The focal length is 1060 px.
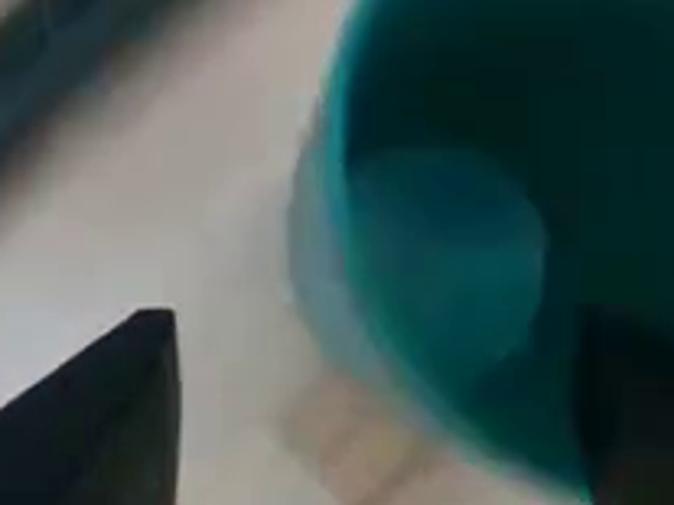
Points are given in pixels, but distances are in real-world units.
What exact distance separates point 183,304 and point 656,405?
0.14 metres

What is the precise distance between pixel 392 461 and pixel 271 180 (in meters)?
0.06

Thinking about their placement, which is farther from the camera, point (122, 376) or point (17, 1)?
point (17, 1)

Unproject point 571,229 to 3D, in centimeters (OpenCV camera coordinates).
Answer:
(4.7, -0.5, 21.6)

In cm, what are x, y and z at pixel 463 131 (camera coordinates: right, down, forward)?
(2.6, -2.5, 21.9)

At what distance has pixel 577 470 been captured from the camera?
0.395 feet

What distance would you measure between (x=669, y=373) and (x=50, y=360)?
0.14m

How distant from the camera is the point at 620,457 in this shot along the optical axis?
3.79 inches

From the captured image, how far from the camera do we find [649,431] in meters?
0.09

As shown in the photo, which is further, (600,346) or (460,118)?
(460,118)

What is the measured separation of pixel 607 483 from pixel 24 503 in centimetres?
5.5

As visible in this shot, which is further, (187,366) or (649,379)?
(187,366)

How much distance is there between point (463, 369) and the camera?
22.0 centimetres

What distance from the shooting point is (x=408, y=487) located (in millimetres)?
215

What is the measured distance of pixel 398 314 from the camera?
219 mm

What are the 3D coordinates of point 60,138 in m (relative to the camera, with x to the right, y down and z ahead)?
(-0.056, -0.023, 0.210)

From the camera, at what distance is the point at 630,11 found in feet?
0.52

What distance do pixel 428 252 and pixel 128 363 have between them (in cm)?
13.7

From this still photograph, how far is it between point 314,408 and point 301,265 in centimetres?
2.9

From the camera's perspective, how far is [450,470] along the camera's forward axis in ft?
0.71

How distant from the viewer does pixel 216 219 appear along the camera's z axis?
0.21 m
